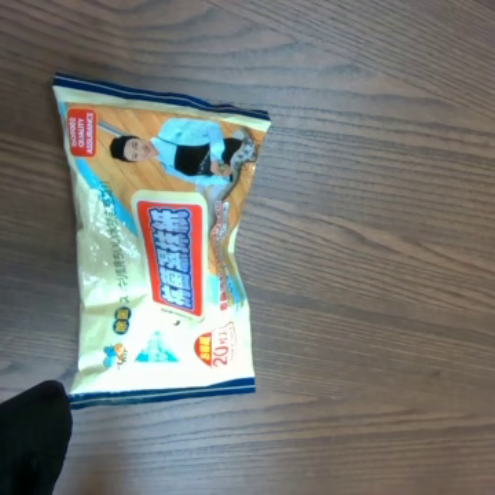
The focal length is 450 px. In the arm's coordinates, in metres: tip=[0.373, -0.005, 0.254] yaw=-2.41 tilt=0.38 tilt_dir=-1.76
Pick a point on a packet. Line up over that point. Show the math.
Packet: at (161, 149)
Going straight down, the gripper lands at: (196, 229)
Gap right in the picture ≈ -0.019 m
Gap up in the picture ≈ 0.051 m
Picture right, in the arm's axes = (cos(yaw), sin(yaw)) = (cos(-2.41), sin(-2.41)) = (-0.744, -0.668)
Picture up, in the arm's axes = (-sin(yaw), cos(yaw)) = (0.668, -0.744)
Move = gap right × picture right + gap up × picture up = -0.019 × (-0.744, -0.668) + 0.051 × (0.668, -0.744) = (0.048, -0.025) m
Goal = tip + move = (0.373, -0.005) + (0.048, -0.025) = (0.421, -0.030) m
Distance to move = √(0.048² + (-0.025)²) = 0.054 m
Lined up already (within 0.02 m)? 0.054 ≥ 0.02, so no
